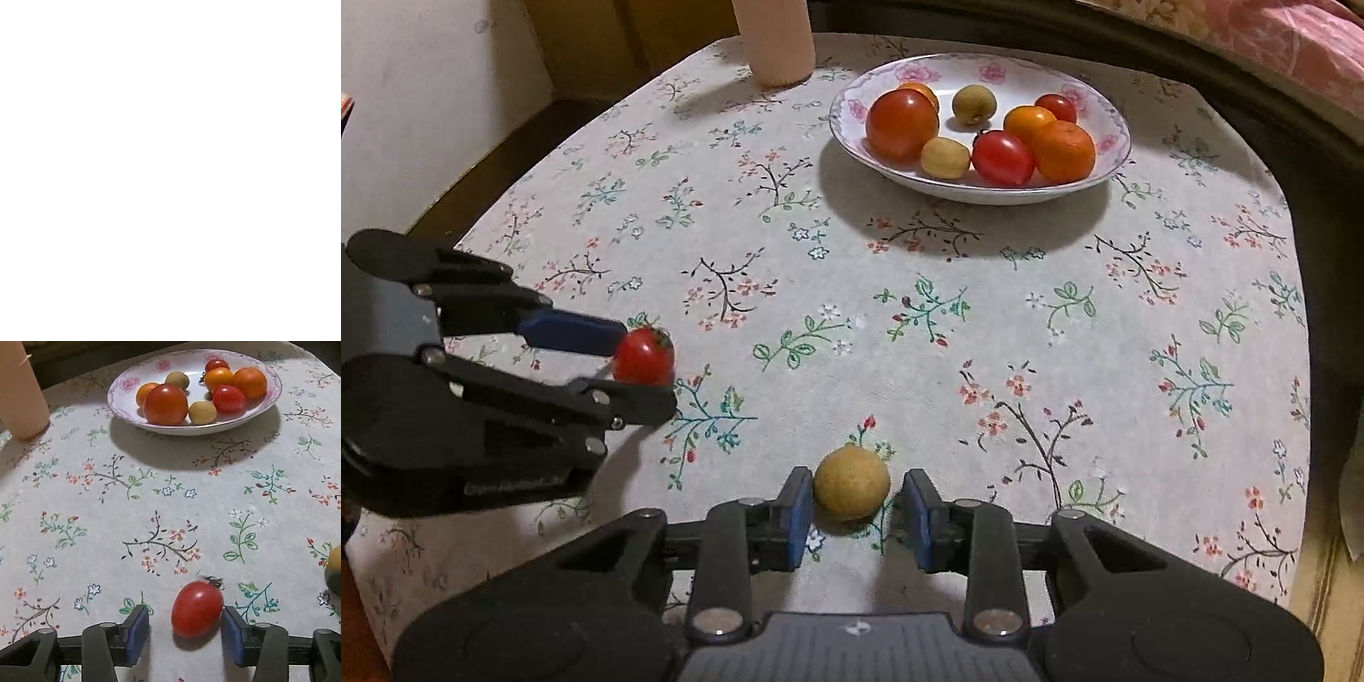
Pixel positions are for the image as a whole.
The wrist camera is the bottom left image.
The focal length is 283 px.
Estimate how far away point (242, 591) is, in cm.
17.8
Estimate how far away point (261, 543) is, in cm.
19.3
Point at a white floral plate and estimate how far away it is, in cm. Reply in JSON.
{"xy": [270, 394], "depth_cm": 24.3}
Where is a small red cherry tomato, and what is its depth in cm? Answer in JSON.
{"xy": [197, 609], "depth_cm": 14.9}
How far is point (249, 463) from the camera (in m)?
0.233
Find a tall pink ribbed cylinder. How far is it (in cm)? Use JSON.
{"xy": [2, 367], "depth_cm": 20.0}
